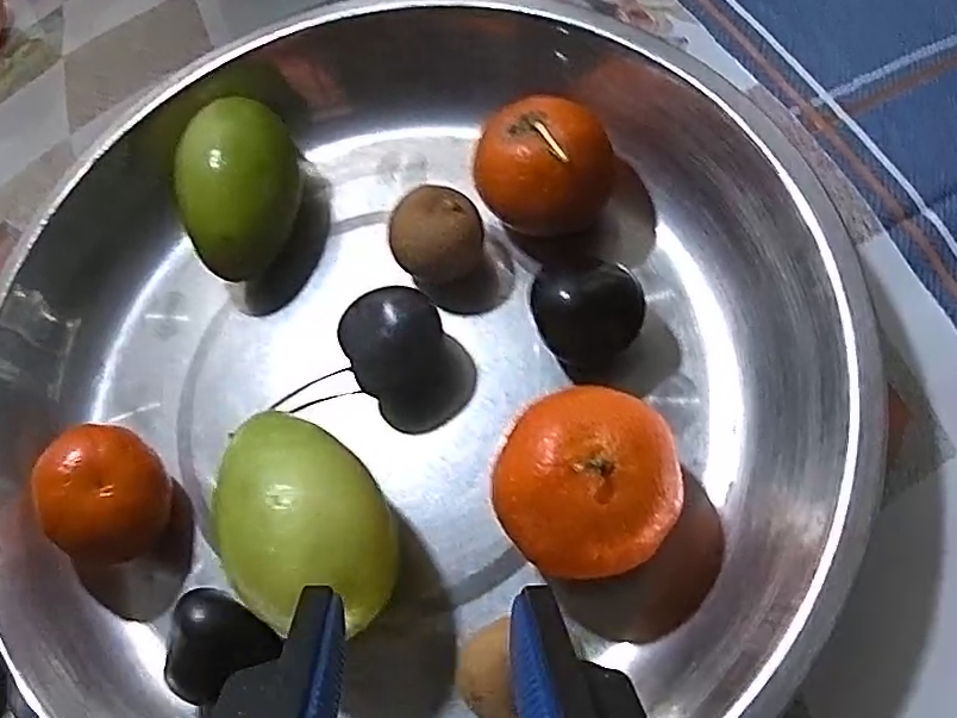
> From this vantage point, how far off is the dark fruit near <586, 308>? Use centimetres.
The camera is 16.1 cm from the dark fruit near <586, 308>.
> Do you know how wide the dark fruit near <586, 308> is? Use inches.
1.0 in or so.
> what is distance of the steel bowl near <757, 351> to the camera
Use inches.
Close to 6.2 in.
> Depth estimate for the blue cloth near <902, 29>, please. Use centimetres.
It's about 18.8 cm away.
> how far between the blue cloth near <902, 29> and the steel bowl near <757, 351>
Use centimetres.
They're about 15.5 cm apart.
